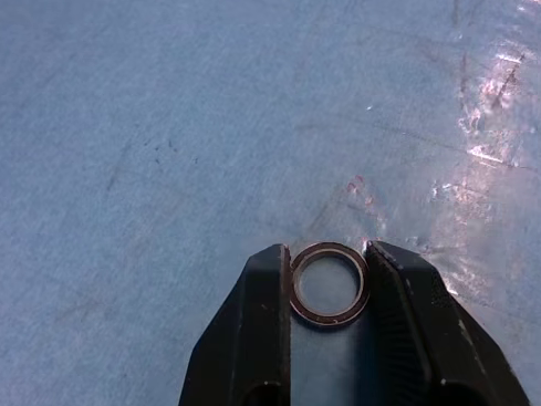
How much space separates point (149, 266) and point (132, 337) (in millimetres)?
19

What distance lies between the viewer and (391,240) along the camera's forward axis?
10.9cm

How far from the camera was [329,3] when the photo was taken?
6.03 inches

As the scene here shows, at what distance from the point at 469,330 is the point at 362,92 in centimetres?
8.4

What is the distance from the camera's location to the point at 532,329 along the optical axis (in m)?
0.093

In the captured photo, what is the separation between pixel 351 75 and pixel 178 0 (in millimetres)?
77

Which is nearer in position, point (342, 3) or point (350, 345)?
point (350, 345)

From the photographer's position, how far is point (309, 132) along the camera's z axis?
12.9cm

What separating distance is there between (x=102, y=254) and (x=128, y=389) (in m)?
0.038

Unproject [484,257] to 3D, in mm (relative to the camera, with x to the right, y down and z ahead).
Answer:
(52, 13, 103)

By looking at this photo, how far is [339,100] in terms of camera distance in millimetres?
133

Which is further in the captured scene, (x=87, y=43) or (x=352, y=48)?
(x=87, y=43)

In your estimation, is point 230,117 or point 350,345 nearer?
point 350,345

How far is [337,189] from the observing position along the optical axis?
0.389 feet

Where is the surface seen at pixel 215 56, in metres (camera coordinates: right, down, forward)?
(-0.019, -0.049, 0.151)

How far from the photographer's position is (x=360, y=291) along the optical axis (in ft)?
0.334

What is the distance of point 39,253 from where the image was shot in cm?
12.6

